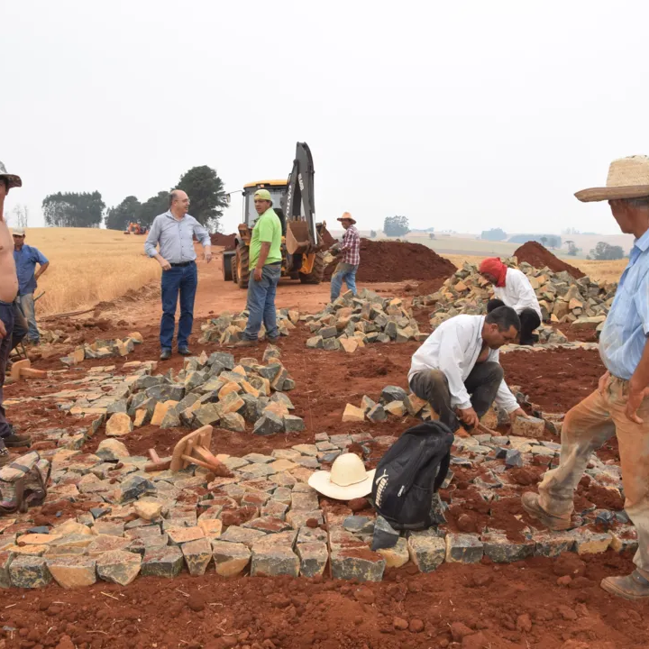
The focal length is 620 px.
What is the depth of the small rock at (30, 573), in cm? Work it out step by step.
Opposite edges: (8, 571), (49, 571)
Actual size: about 19.2 cm
Size in pixels = 49 - 8 = 41 px
Depth = focal length * actual size / size in pixels = 620 * 19.2 / 41 = 290.3 cm
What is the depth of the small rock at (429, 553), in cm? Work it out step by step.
Opposite edges: (426, 535), (426, 572)
Actual size: about 18.8 cm
Size in pixels = 572 - 535 = 37 px
Depth = focal length * actual size / size in pixels = 620 * 18.8 / 37 = 315.0 cm
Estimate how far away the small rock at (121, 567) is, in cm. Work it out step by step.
Opposite edges: (96, 567), (140, 567)
Actual size: about 21.5 cm
Size in pixels = 140 - 96 = 44 px
Depth = focal length * actual size / size in pixels = 620 * 21.5 / 44 = 303.0 cm
